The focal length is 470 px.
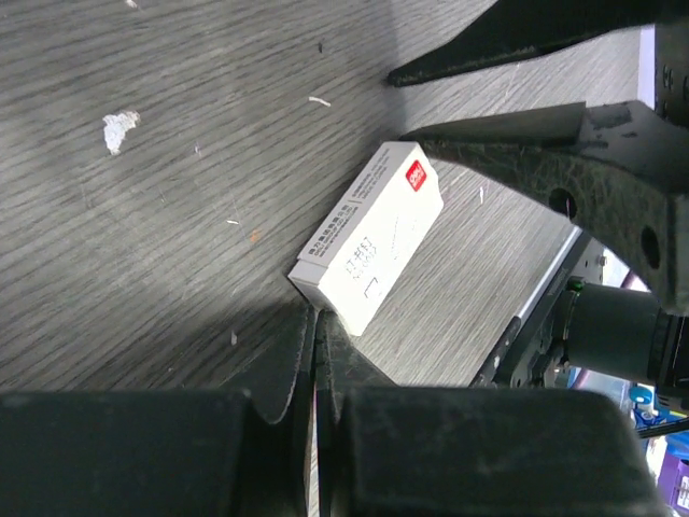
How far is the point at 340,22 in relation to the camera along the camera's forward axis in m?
0.146

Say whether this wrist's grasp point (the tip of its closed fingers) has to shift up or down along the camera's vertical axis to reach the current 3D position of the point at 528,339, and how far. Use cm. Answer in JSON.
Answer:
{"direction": "down", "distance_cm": 3.3}

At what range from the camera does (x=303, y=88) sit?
0.138m

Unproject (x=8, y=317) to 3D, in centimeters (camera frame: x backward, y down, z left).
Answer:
(-8.7, 1.2, 6.6)

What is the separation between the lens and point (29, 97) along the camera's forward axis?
0.279ft

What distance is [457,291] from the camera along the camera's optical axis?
0.235 m

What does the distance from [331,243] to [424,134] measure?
0.178ft

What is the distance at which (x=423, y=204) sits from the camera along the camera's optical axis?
0.166 m

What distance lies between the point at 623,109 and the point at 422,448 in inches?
5.38

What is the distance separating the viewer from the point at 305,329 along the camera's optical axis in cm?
12.0

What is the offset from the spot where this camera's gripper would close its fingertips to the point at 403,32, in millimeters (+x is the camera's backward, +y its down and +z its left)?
(-23, -102, -32)

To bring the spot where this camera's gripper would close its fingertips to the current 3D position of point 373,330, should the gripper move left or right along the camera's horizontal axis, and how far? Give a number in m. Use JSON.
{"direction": "right", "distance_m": 0.021}

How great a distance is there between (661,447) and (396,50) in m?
0.718

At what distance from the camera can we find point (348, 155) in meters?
0.158

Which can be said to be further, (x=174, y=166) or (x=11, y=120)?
(x=174, y=166)

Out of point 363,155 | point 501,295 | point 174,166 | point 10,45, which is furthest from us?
point 501,295

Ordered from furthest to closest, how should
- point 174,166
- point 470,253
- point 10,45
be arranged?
point 470,253 > point 174,166 > point 10,45

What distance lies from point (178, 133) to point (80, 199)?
2.8 cm

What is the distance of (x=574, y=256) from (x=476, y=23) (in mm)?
286

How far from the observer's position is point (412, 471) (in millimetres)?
30

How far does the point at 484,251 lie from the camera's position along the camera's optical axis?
254 millimetres

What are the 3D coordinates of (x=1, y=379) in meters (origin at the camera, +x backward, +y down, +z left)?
(-0.088, 0.024, 0.068)

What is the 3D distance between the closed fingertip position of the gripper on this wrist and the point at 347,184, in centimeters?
4.7

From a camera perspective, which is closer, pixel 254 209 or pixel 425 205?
pixel 254 209

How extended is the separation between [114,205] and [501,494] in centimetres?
9.7

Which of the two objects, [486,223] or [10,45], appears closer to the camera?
[10,45]

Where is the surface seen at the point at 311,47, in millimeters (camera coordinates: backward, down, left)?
(-139, -63, 10)
